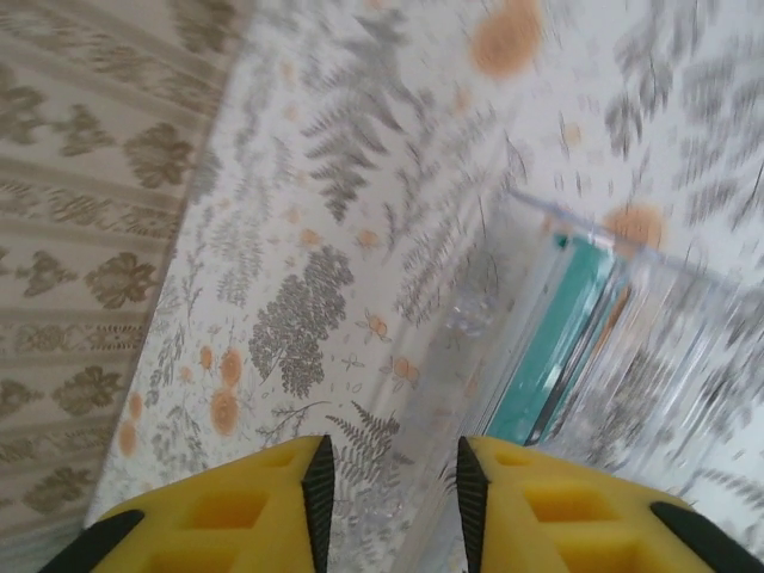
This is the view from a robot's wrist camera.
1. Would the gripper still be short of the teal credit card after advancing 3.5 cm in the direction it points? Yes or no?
Yes
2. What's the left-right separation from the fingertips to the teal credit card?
The side offset from the fingertips to the teal credit card works out to 6.1 cm right.
